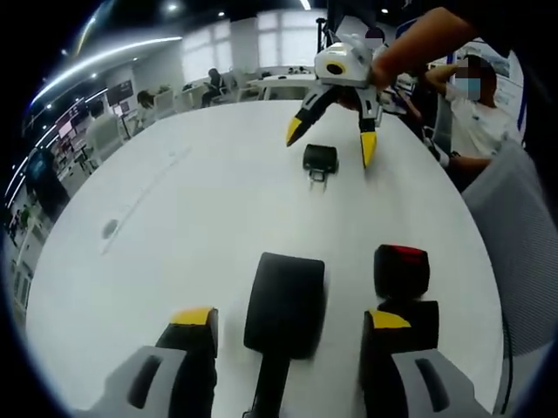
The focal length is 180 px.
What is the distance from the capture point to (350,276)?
158 millimetres

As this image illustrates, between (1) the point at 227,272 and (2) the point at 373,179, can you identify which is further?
(2) the point at 373,179

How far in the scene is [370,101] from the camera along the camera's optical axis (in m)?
0.208

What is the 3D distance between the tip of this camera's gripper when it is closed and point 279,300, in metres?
0.012

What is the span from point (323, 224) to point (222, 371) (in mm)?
174

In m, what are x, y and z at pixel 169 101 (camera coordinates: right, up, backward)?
(-2.232, 2.344, -2.395)

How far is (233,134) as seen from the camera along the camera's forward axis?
1.253 ft

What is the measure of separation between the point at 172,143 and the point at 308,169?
0.401 meters

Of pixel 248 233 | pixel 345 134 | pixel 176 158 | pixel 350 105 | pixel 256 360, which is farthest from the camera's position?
pixel 345 134

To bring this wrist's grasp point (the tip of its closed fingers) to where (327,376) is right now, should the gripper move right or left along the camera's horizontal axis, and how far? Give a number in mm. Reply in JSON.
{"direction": "right", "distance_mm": 27}

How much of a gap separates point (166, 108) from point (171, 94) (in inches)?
12.19

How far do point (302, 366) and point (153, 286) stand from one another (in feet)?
0.533

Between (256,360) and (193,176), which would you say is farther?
(193,176)

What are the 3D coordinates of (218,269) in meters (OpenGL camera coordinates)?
(-0.066, -0.043, -0.165)

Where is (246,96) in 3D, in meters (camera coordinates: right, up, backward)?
(-0.598, 1.875, -2.179)

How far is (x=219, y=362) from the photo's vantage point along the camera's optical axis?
4.30 inches

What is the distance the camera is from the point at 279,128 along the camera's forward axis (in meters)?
0.391

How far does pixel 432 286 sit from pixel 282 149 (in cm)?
31.0

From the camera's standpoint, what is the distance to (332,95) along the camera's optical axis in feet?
0.801

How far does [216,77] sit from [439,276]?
14.012 feet

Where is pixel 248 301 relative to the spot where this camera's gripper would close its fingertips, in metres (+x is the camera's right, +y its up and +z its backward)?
(-0.037, -0.007, -0.030)

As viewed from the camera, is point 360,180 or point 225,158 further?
point 225,158

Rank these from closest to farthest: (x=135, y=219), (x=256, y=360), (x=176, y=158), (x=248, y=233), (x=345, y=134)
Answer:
1. (x=256, y=360)
2. (x=248, y=233)
3. (x=135, y=219)
4. (x=176, y=158)
5. (x=345, y=134)

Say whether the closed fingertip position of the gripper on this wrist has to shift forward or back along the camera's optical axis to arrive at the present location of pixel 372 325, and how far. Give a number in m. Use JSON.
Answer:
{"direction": "back", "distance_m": 0.033}

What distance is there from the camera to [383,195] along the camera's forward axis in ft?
0.753

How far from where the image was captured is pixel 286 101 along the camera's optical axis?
24.19 inches

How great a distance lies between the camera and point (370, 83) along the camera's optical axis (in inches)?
7.93
